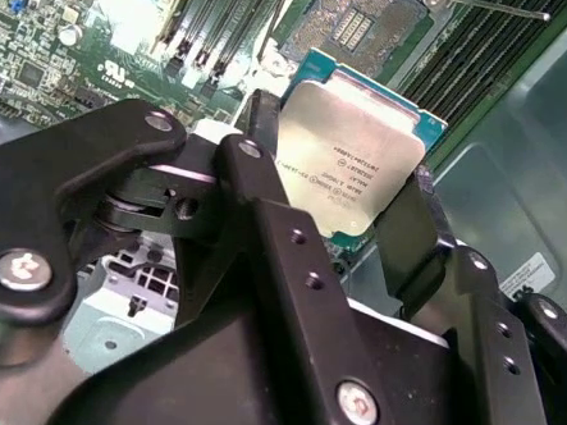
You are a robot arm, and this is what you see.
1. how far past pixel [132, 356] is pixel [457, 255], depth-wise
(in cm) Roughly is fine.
6 cm
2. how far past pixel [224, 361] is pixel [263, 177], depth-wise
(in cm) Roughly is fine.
4 cm
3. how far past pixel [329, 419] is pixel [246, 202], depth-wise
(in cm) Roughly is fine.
3 cm
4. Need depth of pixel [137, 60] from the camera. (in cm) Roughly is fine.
27 cm
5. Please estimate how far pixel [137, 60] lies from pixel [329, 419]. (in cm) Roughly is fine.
25 cm
